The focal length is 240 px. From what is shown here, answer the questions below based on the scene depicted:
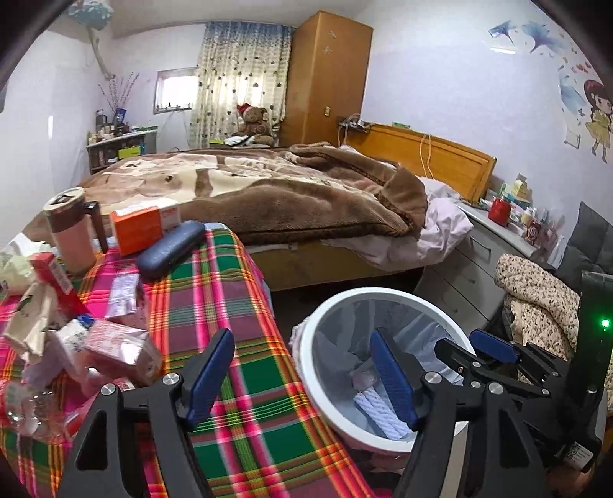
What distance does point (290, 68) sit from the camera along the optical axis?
6.127 feet

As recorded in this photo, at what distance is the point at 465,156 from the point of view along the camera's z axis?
0.917m

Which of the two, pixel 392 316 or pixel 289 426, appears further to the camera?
pixel 392 316

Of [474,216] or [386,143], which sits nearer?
[474,216]

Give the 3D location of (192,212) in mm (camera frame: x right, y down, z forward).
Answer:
(-307, -154, 583)

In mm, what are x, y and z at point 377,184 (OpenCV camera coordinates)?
(346, -398, 1019)

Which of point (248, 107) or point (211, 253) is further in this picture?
point (248, 107)

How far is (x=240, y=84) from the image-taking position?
1886 mm

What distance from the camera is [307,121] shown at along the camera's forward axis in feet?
5.696

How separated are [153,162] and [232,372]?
1550mm

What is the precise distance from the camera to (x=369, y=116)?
170.5 cm

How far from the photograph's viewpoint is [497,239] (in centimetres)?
57.5

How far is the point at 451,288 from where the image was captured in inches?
31.14

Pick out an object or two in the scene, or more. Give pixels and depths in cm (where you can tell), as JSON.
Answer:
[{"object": "white foam net sleeve", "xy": [377, 414]}, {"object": "brown blanket", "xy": [287, 199], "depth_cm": 66.1}, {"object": "dark glasses case", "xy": [171, 249]}, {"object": "clear plastic cup", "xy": [364, 379]}, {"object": "orange box", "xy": [142, 226], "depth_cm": 32.1}, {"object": "paper bag", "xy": [31, 318]}]

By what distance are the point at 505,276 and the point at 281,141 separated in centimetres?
250.6

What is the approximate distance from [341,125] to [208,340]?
6.802 ft

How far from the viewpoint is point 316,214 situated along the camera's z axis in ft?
2.208

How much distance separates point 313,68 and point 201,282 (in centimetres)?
206.3
